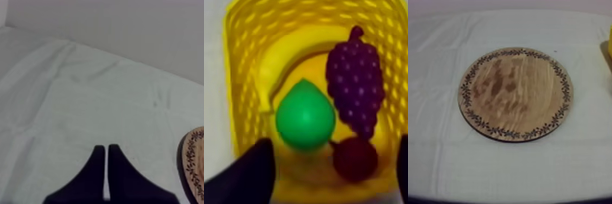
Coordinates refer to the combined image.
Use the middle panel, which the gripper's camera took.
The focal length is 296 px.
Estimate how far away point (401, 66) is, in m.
0.310
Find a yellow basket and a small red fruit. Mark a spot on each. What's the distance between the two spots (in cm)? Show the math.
Yellow basket: pixel (239, 74), depth ≈ 25.2 cm
Small red fruit: pixel (356, 158), depth ≈ 27.4 cm
Gap across the image ≈ 13.0 cm
Depth gap = 27.4 − 25.2 = 2.2 cm
Total distance = √(gap across the image² + depth gap²) = √(13.0² + 2.2²) = 13.2 cm
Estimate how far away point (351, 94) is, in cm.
30.8
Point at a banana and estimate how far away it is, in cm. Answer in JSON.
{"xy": [284, 64], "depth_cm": 31.4}
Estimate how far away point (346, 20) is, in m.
0.349
